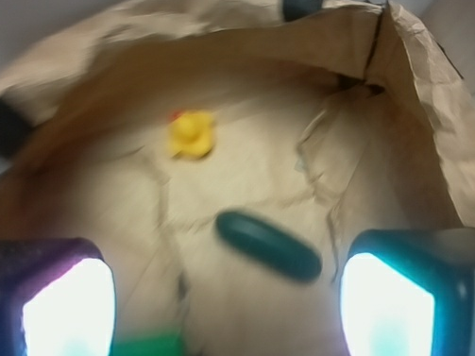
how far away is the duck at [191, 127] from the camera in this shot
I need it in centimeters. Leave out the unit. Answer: 20.4
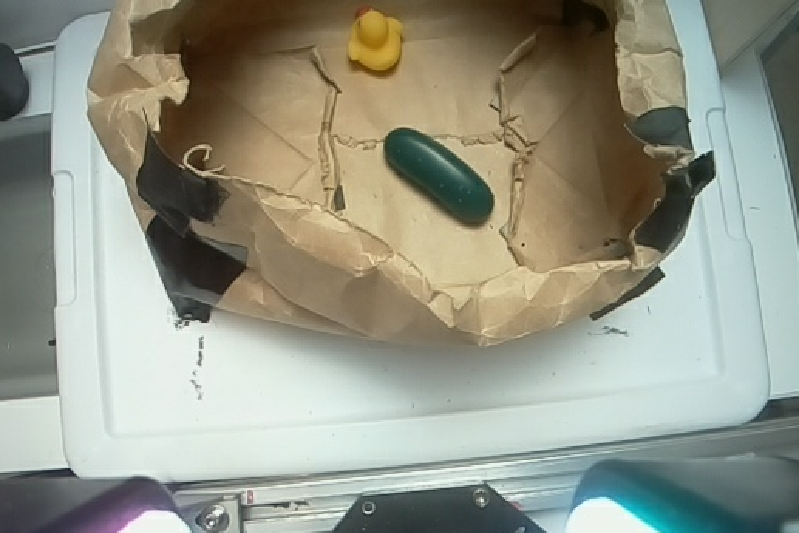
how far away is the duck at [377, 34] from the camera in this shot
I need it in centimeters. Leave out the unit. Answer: 28.1
